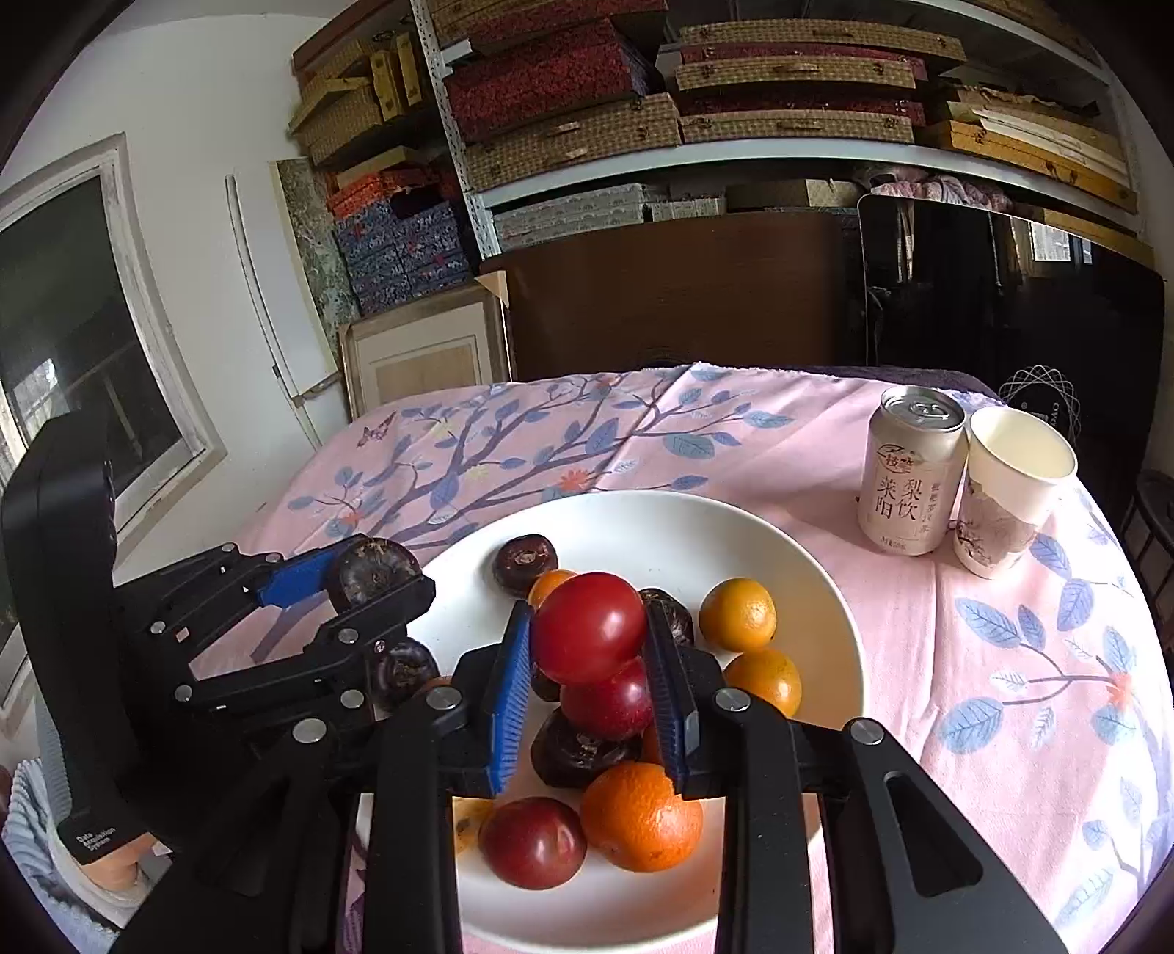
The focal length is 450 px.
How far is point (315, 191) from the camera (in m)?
1.06
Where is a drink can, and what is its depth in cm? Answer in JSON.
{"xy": [915, 459], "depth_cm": 19.3}
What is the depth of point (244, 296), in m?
0.97
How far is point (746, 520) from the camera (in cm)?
24.3
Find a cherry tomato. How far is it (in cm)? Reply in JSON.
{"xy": [588, 627], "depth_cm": 10.8}
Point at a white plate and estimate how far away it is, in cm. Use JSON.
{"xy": [682, 544], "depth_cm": 26.5}
